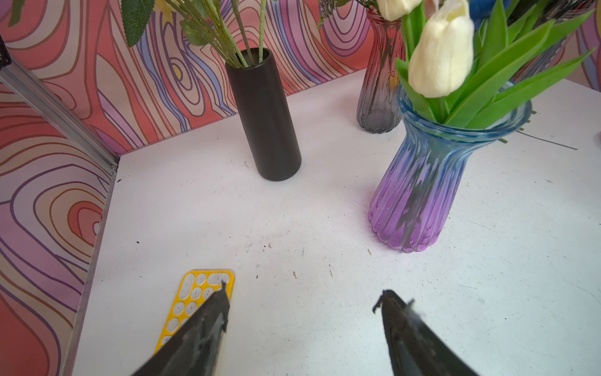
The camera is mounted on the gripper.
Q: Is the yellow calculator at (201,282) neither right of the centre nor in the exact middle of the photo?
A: yes
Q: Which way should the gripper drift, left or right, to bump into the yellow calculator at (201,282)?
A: left
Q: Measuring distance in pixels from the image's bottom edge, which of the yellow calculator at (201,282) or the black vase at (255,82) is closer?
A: the yellow calculator
